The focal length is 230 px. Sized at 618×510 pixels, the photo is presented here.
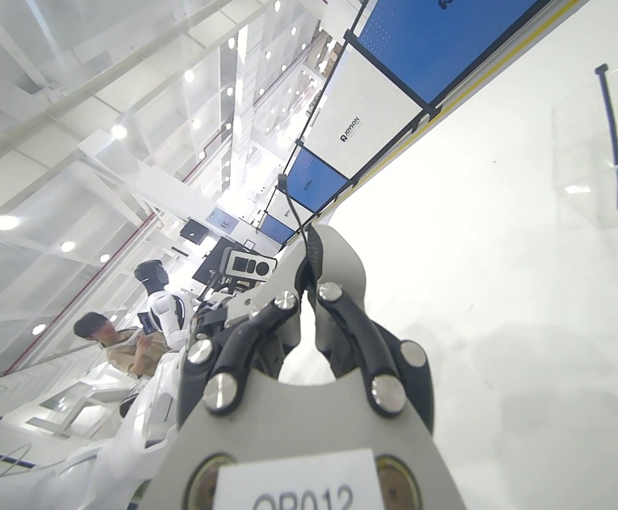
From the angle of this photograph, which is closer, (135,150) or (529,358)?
(529,358)

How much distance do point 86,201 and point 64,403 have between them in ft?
20.177

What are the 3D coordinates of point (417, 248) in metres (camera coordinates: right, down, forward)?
(0.136, 0.006, 0.282)

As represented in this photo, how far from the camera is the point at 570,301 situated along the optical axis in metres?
0.128

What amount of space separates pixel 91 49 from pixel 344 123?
246.91 inches

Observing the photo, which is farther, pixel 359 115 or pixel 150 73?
pixel 150 73

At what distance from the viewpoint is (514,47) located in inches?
59.42

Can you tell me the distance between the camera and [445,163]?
0.337m

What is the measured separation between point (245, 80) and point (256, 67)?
0.531 meters

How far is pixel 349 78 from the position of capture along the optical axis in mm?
2177

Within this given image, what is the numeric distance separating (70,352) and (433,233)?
33.058 ft

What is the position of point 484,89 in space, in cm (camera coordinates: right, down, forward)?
(28.4, -25.7, 36.1)

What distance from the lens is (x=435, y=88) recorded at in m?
1.987

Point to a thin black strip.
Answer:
(292, 202)

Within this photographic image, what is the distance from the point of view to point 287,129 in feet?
24.969

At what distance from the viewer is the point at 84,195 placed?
212.90 inches

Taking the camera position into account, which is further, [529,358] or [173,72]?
[173,72]

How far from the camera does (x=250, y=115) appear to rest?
7.373 metres
